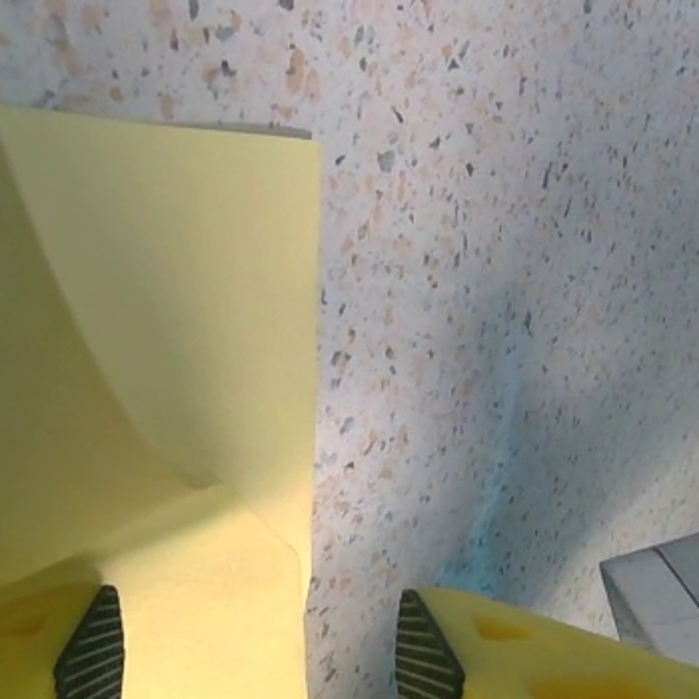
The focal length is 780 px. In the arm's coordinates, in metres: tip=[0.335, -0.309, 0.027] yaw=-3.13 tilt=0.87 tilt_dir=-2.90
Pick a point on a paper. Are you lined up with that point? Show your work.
Paper: at (36, 316)
Going straight down, the gripper lands at: (180, 577)
Offset right in the picture ≈ -0.018 m
Offset up in the picture ≈ 0.039 m
Picture right, in the arm's axes = (cos(yaw), sin(yaw)) = (cos(-3.13), sin(-3.13)) = (-1.000, -0.012)
Picture up, in the arm's axes = (-sin(yaw), cos(yaw)) = (0.012, -1.000)
Move = offset right · picture right + offset up · picture up = -0.018 · (-1.000, -0.012) + 0.039 · (0.012, -1.000) = (0.018, -0.039) m
New position = tip + move = (0.335, -0.309) + (0.018, -0.039) = (0.353, -0.348) m
Length of the move = √(0.018² + (-0.039)²) = 0.043 m
Lined up (within 0.02 m)? 0.043 ≥ 0.02, so no
